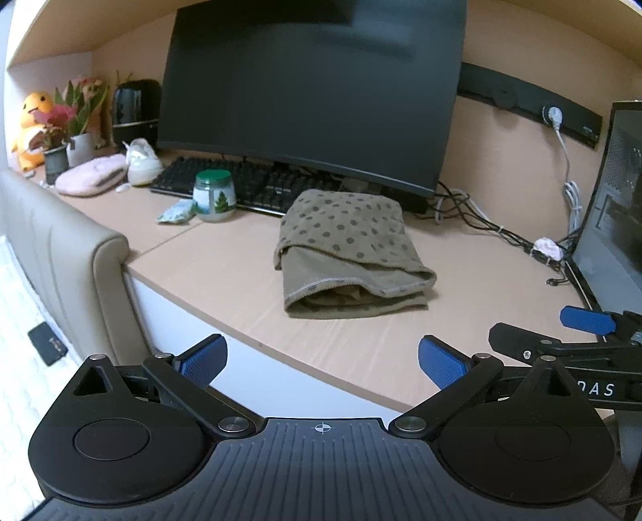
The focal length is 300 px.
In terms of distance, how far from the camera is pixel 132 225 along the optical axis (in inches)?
21.02

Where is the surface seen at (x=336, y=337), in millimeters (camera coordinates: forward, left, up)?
(323, -12, -83)

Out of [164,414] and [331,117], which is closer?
[164,414]

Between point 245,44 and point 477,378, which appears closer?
point 477,378

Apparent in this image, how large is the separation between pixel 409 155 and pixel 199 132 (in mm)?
545

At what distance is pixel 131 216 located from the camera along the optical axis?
56.8 centimetres

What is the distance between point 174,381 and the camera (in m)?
0.07

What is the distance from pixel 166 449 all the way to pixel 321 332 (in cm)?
28.5

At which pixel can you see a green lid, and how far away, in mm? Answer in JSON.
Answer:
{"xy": [214, 176], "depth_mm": 536}

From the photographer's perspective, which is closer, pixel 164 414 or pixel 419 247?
pixel 164 414

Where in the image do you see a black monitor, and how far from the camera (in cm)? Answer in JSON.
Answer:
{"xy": [313, 92], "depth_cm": 52.0}

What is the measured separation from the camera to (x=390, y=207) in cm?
48.1

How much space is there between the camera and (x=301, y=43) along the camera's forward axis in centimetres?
48.7

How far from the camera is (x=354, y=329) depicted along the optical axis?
33.6cm

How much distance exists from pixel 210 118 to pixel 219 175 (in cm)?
24.3

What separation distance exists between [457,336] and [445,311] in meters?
0.05

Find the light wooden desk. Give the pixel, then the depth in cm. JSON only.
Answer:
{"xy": [225, 265], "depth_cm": 43.2}

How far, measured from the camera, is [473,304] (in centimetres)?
39.8

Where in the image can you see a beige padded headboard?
[68, 257]

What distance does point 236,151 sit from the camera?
0.65 metres

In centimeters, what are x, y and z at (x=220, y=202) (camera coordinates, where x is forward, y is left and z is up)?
(53.2, 20.1, 11.6)
